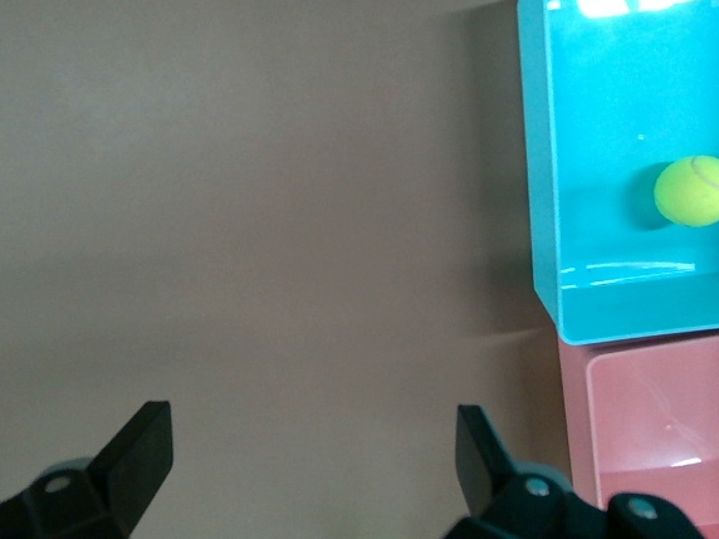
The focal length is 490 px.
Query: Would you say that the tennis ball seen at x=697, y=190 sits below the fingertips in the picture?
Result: no
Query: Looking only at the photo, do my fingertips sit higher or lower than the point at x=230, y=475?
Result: higher
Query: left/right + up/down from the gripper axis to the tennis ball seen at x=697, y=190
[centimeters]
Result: 33.1 to the right, 7.2 up
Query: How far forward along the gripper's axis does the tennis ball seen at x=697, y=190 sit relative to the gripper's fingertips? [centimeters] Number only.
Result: 28.4
